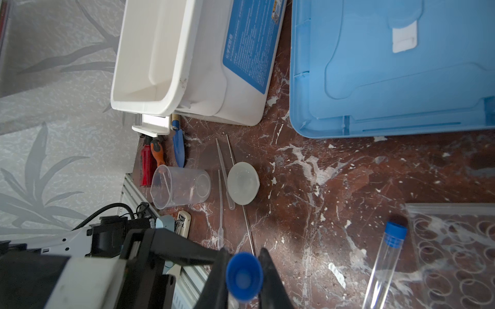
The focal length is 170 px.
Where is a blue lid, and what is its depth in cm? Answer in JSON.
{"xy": [245, 272], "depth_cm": 6.9}
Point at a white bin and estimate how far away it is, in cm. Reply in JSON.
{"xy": [189, 65], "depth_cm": 15.7}
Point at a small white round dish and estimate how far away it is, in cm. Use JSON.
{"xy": [243, 179], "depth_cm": 29.7}
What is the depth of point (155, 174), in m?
0.34
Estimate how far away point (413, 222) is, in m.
0.17
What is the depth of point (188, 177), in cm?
33.4
